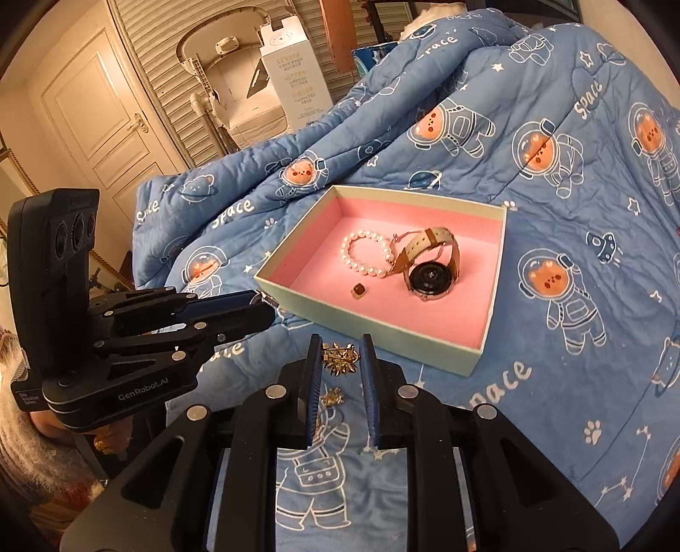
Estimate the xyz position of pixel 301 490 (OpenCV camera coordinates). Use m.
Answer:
(-0.028, 0.158, 0.141)

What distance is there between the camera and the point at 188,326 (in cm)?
11.9

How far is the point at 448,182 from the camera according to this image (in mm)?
309

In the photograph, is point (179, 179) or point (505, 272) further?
point (179, 179)

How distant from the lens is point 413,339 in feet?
0.531

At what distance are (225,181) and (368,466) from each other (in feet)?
1.265

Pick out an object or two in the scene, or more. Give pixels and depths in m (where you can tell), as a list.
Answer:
- gold leafy brooch [339, 359]: 0.121 m
- earring [360, 290]: 0.246 m
- quilt [553, 382]
- box [401, 338]: 0.171 m
- watch [429, 272]: 0.233 m
- pearl bracelet [366, 259]

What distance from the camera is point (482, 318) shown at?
19.6 cm

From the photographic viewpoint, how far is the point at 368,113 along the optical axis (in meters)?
0.309

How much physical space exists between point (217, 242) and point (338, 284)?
0.191m

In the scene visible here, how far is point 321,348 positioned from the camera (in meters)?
0.114

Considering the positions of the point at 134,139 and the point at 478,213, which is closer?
the point at 478,213

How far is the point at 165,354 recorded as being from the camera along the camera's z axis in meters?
0.095

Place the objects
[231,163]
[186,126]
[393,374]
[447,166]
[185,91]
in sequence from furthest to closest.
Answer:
[186,126], [185,91], [231,163], [447,166], [393,374]

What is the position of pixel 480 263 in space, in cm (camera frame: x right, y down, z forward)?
(13.9, -1.0, 23.1)

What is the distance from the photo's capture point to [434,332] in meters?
0.203

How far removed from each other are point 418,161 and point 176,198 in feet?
1.149

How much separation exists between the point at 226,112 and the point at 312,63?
0.825m
